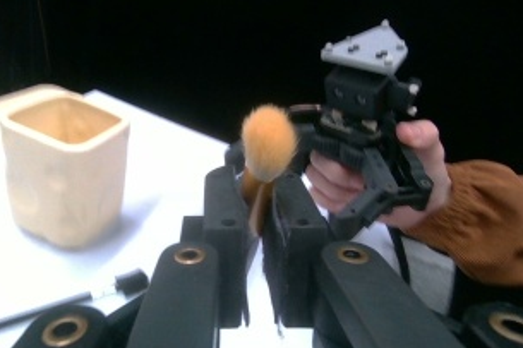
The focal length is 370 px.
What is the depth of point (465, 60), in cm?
82.0
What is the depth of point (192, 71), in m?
1.041
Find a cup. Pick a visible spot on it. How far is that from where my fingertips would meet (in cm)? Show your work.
Where the fingertips would meet: at (248, 194), depth ≈ 11.2 cm
Cup: at (64, 131), depth ≈ 35.4 cm
Ahead = object depth - fingertip depth = 35.4 - 11.2 = 24.2 cm
Right of the fingertips ≈ -15.3 cm
Down from the fingertips ≈ -4.6 cm
Distance = √(ahead² + right² + down²) = √(24.2² + (-15.3)² + (-4.6)²) = 29.0 cm
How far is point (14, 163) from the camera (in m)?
0.289
